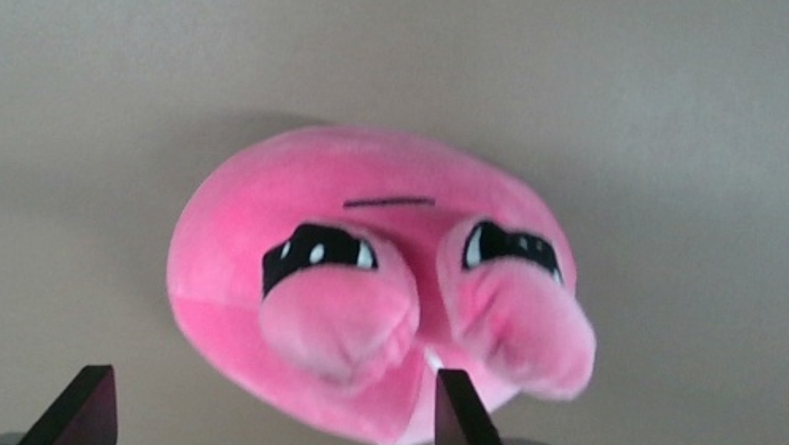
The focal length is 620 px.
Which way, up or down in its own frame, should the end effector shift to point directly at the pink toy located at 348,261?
Up
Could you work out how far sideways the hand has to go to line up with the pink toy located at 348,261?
Right: 0.8 in
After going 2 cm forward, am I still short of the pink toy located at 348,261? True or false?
True
